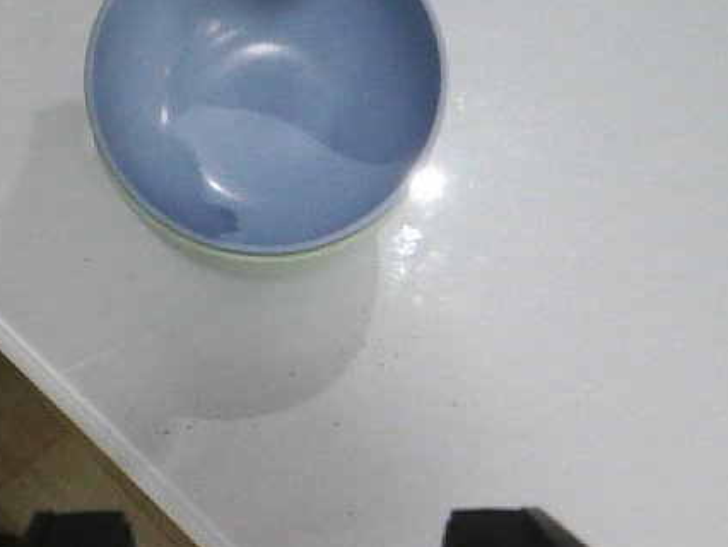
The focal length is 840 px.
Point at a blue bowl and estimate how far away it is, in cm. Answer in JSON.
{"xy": [265, 93], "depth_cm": 37.4}
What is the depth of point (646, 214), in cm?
38.6
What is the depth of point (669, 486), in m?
0.343
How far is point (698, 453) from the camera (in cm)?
34.8
